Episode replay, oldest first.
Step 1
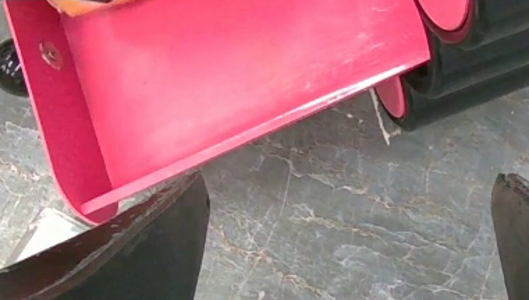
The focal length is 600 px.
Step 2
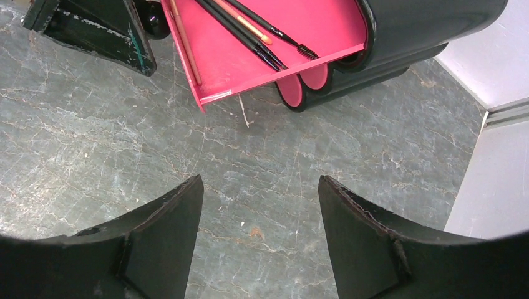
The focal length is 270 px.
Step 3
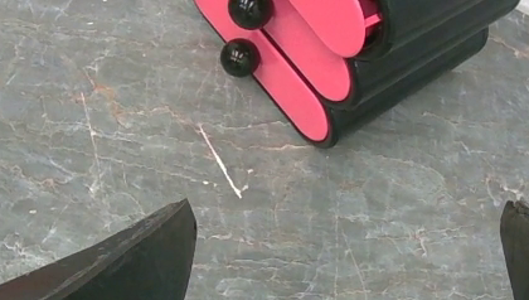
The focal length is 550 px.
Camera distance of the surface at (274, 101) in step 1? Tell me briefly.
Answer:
About 297 mm from the camera.
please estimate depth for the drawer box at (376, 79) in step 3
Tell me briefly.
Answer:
Its depth is about 360 mm.
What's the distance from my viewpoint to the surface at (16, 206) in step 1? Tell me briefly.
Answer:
The camera is 346 mm from the surface at (16, 206) in step 1.
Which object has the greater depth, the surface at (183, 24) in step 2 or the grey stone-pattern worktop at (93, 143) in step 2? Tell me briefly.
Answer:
The grey stone-pattern worktop at (93, 143) in step 2 sits farther back.
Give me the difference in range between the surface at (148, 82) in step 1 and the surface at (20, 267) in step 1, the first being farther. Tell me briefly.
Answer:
Something like 222 mm.
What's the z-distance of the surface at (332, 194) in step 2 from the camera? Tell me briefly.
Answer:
It's about 120 mm away.
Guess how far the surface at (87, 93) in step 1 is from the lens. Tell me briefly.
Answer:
It's roughly 329 mm from the lens.
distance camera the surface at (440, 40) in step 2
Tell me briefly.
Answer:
It's 261 mm away.
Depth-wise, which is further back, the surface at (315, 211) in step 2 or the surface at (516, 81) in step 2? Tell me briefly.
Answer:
The surface at (516, 81) in step 2 lies farther out.
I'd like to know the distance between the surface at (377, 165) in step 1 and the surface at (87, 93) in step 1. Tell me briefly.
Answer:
Close to 162 mm.
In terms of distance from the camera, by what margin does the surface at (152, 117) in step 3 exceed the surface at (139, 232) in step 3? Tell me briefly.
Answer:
About 315 mm further away.
